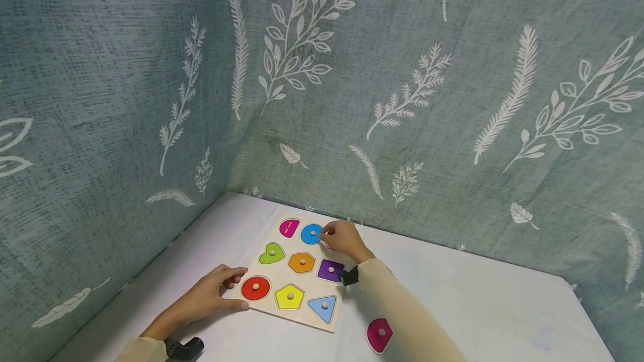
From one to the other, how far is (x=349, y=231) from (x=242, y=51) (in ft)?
1.611

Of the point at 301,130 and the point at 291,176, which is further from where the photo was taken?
the point at 291,176

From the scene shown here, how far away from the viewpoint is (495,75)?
0.532 m

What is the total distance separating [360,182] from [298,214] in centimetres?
21.2

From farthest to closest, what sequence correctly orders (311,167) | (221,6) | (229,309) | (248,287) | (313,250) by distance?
(311,167)
(313,250)
(248,287)
(229,309)
(221,6)

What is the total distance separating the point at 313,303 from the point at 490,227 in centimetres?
50.8

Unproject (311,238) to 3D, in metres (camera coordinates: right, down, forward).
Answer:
(-0.028, 0.168, 0.705)

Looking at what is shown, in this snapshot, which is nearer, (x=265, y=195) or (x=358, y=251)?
(x=358, y=251)

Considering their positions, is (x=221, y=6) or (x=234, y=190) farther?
(x=234, y=190)

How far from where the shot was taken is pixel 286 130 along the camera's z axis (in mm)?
718

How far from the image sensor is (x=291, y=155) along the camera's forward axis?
753mm

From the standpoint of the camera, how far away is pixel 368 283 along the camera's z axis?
19.65 inches

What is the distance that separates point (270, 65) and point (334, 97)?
0.556 ft

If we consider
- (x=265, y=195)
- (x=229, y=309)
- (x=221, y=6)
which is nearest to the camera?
(x=221, y=6)

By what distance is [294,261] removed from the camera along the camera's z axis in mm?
639

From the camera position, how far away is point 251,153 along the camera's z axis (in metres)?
0.775

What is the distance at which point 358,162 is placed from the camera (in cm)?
70.3

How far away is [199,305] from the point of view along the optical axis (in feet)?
1.568

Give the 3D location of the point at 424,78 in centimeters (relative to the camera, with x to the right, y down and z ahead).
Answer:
(22.2, -24.6, 56.5)

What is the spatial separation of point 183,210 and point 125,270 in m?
0.161

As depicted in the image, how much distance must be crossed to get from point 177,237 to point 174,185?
9.53 inches

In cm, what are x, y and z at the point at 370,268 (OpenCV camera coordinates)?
(9.2, 18.3, 50.6)

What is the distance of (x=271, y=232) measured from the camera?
2.336ft
